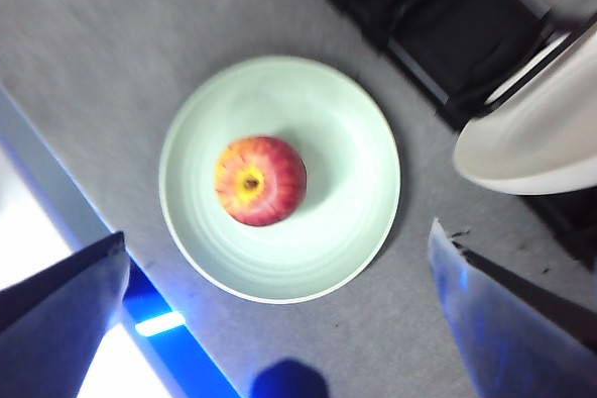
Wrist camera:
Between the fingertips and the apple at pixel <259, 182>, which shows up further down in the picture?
The fingertips
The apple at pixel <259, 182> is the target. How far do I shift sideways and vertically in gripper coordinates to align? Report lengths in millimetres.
Left: 16 millimetres; down: 65 millimetres
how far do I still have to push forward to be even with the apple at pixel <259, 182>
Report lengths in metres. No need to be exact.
Approximately 0.19 metres
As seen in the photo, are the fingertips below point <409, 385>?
No
